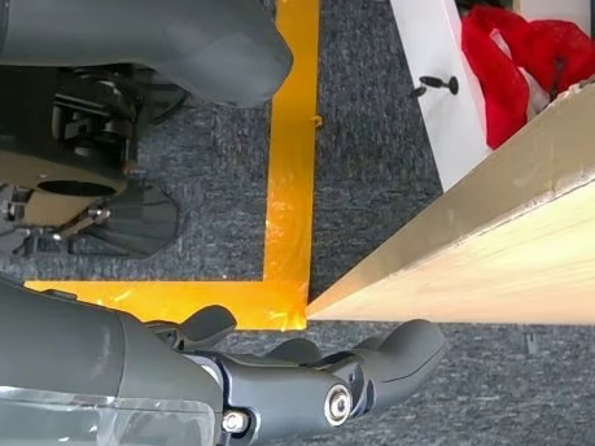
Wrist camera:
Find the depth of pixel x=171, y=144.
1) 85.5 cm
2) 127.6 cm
1

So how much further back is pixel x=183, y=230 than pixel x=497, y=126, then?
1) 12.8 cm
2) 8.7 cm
1

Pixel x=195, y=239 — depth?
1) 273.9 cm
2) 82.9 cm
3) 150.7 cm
2

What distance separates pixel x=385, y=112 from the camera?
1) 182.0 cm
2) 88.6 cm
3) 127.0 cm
2

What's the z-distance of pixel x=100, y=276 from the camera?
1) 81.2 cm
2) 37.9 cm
1

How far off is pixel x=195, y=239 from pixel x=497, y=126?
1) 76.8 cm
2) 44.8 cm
2

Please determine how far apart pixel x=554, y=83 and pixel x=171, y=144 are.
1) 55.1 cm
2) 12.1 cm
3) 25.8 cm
1

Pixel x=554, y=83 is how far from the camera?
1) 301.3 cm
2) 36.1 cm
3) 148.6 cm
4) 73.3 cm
4

